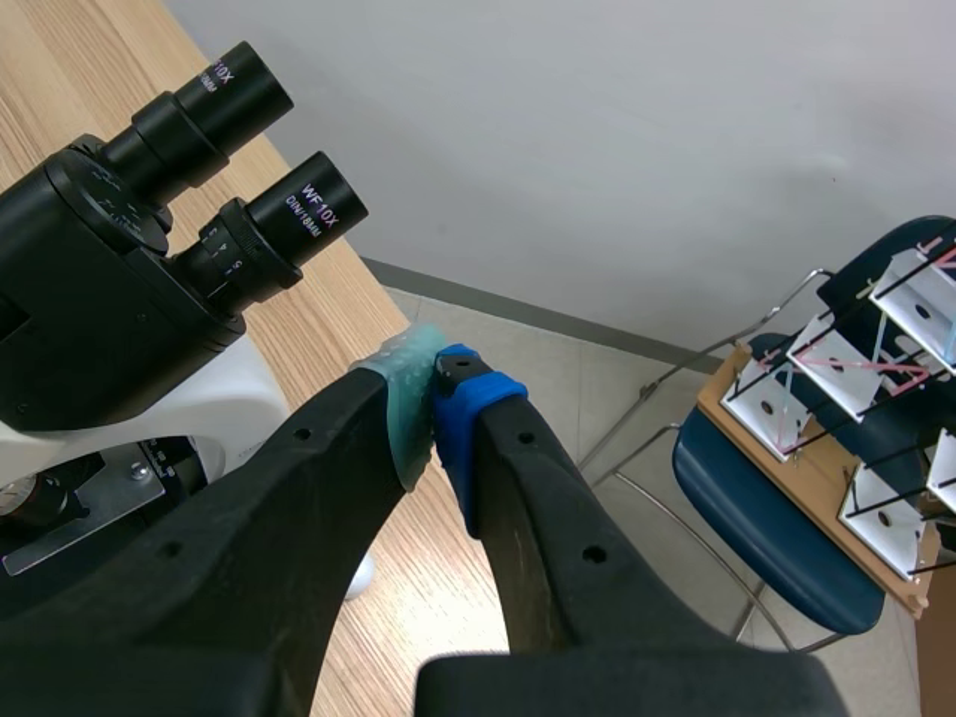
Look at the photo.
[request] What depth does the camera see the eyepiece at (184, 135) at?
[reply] about 21.1 cm
